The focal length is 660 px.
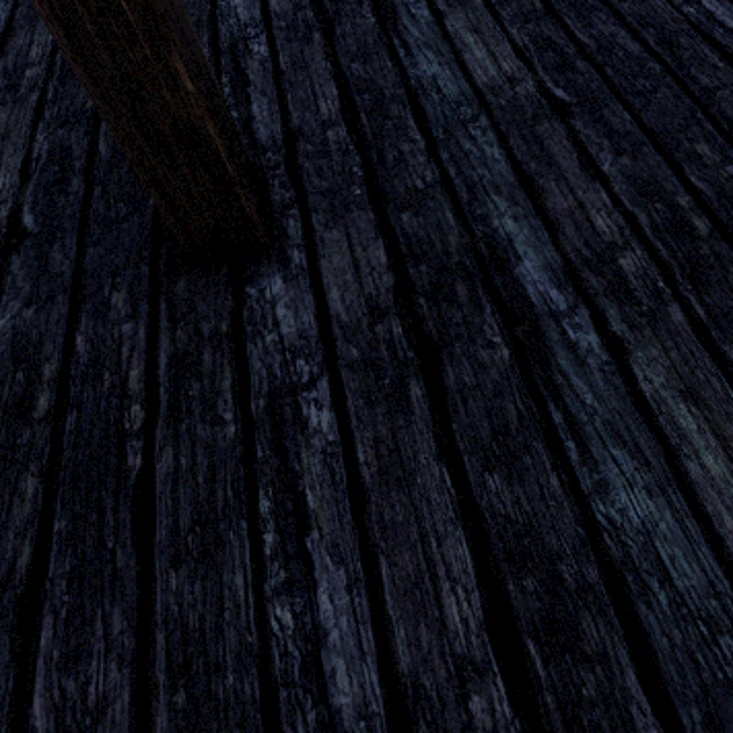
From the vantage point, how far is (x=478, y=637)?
1.41 meters

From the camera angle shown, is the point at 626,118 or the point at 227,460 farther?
the point at 626,118

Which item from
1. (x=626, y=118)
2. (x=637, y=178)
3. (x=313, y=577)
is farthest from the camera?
(x=626, y=118)

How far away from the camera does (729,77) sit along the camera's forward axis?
2.28 m

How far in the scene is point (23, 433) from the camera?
1991 mm

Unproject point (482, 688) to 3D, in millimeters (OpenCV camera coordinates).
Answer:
(245, 645, 1350)

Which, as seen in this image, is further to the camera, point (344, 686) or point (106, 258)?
point (106, 258)

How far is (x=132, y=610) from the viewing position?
163 cm

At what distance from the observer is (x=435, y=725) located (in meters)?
1.34

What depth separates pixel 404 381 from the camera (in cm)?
181

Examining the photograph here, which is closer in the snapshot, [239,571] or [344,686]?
[344,686]

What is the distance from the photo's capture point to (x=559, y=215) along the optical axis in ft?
6.72

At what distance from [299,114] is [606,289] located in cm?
148

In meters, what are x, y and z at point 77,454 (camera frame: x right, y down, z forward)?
(-0.73, 0.22, 1.91)

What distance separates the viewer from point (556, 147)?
2.24 meters

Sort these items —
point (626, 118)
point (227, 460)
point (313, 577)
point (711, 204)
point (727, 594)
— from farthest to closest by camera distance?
point (626, 118) > point (711, 204) > point (227, 460) > point (313, 577) > point (727, 594)

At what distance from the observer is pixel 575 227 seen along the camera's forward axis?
2.00 meters

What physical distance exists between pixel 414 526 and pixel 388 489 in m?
0.12

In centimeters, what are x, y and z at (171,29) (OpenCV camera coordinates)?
(-45, -81, 164)

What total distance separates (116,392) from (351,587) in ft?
3.00

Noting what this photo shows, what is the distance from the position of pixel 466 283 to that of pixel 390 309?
244mm

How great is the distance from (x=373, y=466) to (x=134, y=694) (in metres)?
0.67

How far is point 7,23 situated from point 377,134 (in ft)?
7.58
